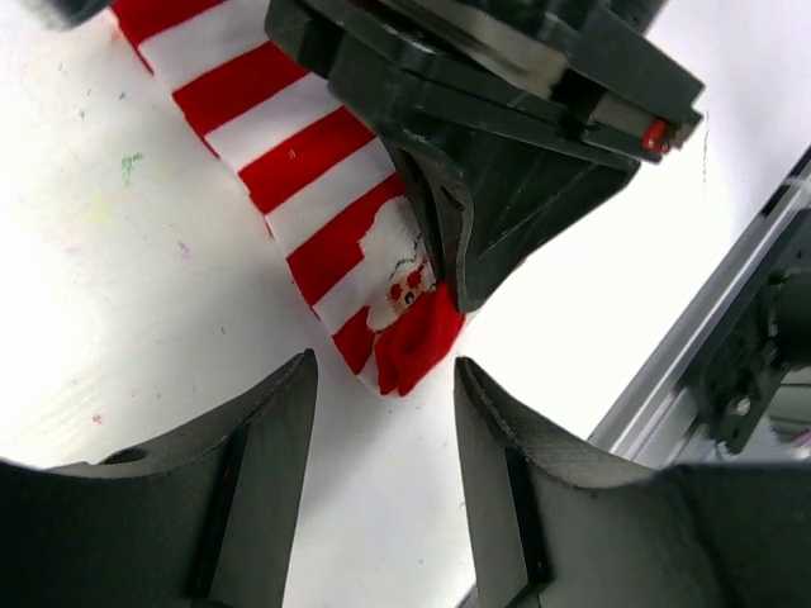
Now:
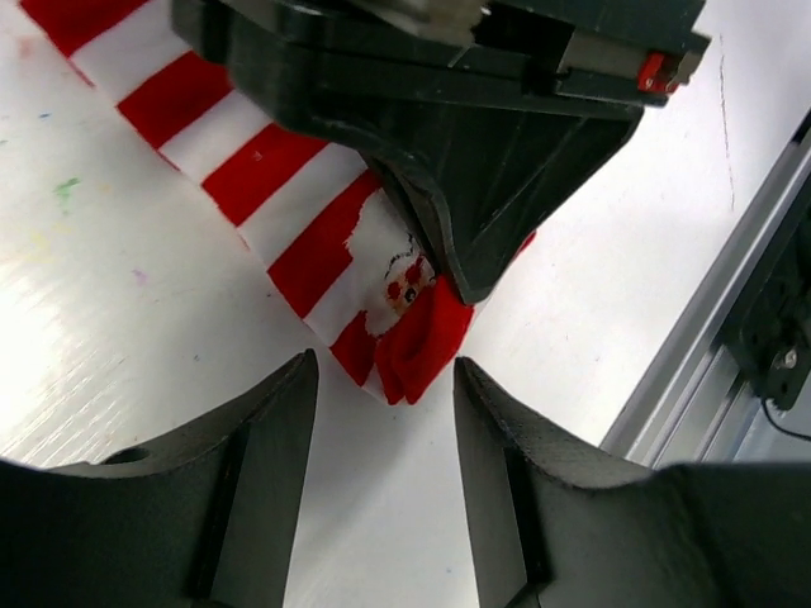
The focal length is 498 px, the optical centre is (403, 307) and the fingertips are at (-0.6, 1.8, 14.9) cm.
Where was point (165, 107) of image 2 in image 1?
[215, 100]
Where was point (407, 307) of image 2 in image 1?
[405, 308]
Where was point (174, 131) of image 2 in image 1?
[219, 122]
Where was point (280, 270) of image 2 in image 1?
[298, 259]
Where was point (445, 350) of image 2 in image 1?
[438, 350]
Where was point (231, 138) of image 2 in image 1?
[270, 135]
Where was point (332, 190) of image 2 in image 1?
[355, 192]
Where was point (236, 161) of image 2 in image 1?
[272, 156]
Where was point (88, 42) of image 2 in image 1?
[155, 34]
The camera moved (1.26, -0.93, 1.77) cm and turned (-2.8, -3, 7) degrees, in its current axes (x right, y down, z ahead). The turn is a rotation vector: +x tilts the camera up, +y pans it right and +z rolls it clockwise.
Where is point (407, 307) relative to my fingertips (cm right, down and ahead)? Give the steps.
In image 1: (405, 308)
Lens distortion: small
With the camera's turn undone = (405, 308) rotated by (2.8, 3, -7) degrees = (430, 282)
Shift in y = 282 − 307 = -25 px
Pixels from centre = 282 − 307 = -25 px
Depth = (focal length × move down − pixels from centre × move ahead) / shift = (498 × (-0.93) − (-25) × 1.77) / (-25) = (-463.14 − (-44.25)) / (-25) = -418.89 / (-25) = 16.8 cm
Right of the camera = (x − centre x) × depth / focal length = (407 − 403) × 16.8 / 498 = 0.1 cm
Down from the camera = (y − centre y) × depth / focal length = (307 − 307) × 16.8 / 498 = 0.0 cm
From the fingertips = (right, down, depth) − fingertips = (0.1, 0.0, 16.8) − (-0.6, 1.8, 14.9) = (0.7, -1.8, 1.9) cm
Would the fingertips close on that exact spot? no
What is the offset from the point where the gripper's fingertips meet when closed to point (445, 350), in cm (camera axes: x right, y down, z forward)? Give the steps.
In image 1: (438, 350)
Lens distortion: small
With the camera's turn undone = (438, 350) rotated by (2.8, 3, -7) degrees = (468, 320)
Shift in y = 320 − 350 = -30 px
Pixels from centre = 320 − 307 = 13 px
Depth = (focal length × move down − pixels from centre × move ahead) / shift = (498 × (-0.93) − 13 × 1.77) / (-30) = (-463.14 − 23.01) / (-30) = -486.15 / (-30) = 16.2 cm
Right of the camera = (x − centre x) × depth / focal length = (445 − 403) × 16.2 / 498 = 1.4 cm
Down from the camera = (y − centre y) × depth / focal length = (350 − 307) × 16.2 / 498 = 1.4 cm
From the fingertips = (right, down, depth) − fingertips = (1.4, 1.4, 16.2) − (-0.6, 1.8, 14.9) = (2.0, -0.4, 1.3) cm
Would the fingertips close on that exact spot? maybe
